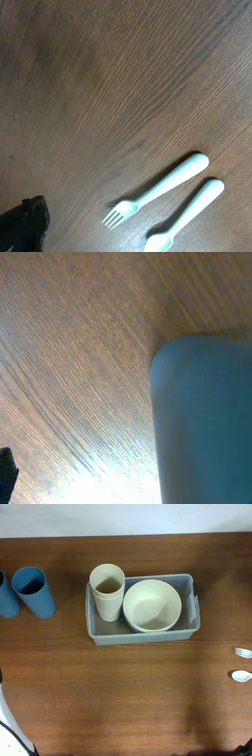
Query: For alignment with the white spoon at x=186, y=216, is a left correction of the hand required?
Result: Nope
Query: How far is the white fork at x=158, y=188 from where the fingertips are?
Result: Estimated at 6.8 inches.
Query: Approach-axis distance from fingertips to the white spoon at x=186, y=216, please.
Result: Something like 5.4 inches.
